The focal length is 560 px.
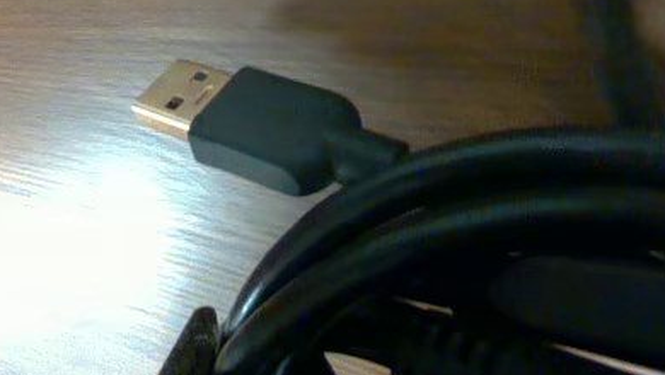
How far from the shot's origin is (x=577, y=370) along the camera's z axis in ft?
0.19

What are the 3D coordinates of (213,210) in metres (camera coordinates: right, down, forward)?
(-0.025, 0.005, 0.114)

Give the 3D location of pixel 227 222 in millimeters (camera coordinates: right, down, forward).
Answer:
(-22, 7, 113)

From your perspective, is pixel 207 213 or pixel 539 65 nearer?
pixel 539 65

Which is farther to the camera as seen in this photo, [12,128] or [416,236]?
[12,128]

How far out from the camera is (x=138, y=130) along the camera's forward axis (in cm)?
11.3

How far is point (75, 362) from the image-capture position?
0.17m

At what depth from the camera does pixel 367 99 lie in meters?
0.09

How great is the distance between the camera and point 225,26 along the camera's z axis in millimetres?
94

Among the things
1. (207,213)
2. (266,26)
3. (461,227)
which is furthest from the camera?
(207,213)

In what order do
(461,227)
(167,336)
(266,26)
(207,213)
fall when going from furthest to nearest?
(167,336) → (207,213) → (266,26) → (461,227)

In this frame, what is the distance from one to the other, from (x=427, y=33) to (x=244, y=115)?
0.03 meters

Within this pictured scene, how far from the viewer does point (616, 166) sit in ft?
0.20

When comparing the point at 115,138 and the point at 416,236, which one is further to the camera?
the point at 115,138

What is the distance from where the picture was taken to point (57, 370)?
0.577 feet

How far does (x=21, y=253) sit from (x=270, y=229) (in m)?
0.09

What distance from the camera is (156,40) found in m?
0.10

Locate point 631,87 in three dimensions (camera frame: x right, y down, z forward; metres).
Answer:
(0.037, -0.013, 0.073)

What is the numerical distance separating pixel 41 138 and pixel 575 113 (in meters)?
0.12

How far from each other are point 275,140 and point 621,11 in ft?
0.15

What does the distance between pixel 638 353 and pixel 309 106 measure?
4.5 centimetres

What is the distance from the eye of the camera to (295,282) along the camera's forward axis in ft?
0.23

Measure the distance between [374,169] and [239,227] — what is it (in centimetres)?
5.0
